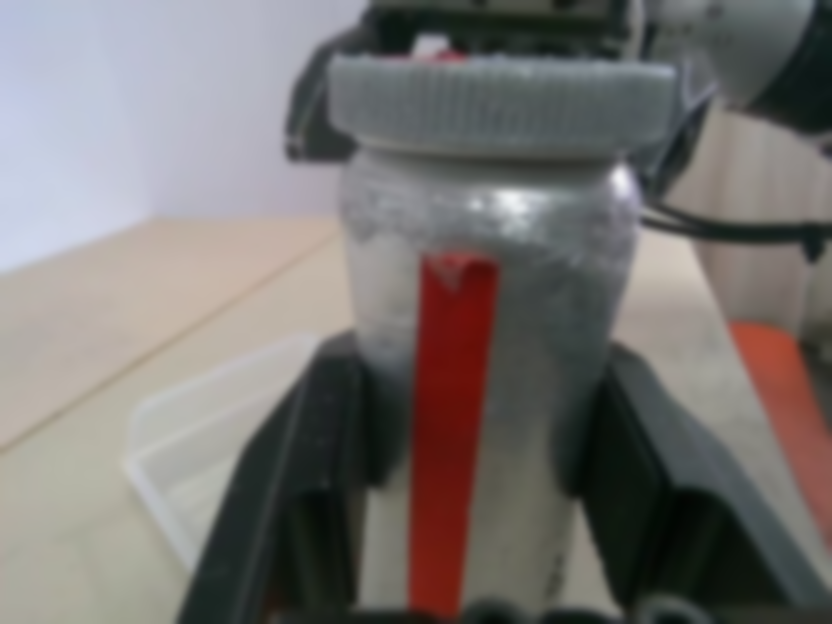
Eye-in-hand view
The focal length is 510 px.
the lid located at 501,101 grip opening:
0.4 inches
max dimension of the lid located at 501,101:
1.7 inches
